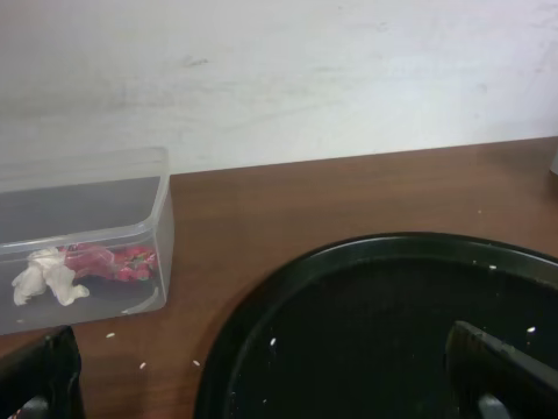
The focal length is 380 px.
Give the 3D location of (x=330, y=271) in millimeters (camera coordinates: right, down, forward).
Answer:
(50, 61, 375)

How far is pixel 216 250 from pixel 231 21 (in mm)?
323

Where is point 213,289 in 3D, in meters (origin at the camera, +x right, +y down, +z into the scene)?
(-0.065, 0.078, 0.370)

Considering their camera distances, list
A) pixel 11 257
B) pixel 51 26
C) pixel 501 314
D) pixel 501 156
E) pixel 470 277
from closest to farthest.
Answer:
pixel 11 257, pixel 501 314, pixel 470 277, pixel 51 26, pixel 501 156

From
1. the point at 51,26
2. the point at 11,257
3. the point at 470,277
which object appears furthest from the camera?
the point at 51,26

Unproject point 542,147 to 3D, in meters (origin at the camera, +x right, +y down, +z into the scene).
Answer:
(0.438, -0.104, 0.640)

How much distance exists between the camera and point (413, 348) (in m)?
0.294

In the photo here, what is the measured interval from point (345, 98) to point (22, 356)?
1.908ft

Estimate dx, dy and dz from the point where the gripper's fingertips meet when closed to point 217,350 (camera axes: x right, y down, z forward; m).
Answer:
(-0.042, 0.072, 0.186)

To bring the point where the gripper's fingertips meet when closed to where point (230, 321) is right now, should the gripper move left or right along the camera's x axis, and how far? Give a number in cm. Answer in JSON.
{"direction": "left", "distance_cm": 3.5}

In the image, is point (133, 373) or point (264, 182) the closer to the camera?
point (133, 373)

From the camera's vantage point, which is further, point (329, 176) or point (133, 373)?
point (329, 176)

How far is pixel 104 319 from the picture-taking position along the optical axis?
13.31 inches

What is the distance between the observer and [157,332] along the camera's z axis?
32.4cm

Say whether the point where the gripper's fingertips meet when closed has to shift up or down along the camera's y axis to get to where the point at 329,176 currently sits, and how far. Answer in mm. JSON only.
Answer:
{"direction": "up", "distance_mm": 85}

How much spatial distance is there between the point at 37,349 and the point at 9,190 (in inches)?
17.74

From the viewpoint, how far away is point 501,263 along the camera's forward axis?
1.215 feet

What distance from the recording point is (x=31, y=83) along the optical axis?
52.4 cm

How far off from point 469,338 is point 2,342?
0.376 m

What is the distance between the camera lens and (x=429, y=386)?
10.44 inches

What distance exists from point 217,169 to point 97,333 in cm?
35.5

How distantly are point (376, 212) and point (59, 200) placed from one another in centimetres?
39.2

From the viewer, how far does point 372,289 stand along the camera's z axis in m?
0.354

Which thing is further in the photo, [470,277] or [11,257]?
[470,277]

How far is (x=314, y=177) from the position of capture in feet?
1.920

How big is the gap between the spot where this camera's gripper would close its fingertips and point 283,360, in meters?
0.210

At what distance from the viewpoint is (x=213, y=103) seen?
0.573 meters
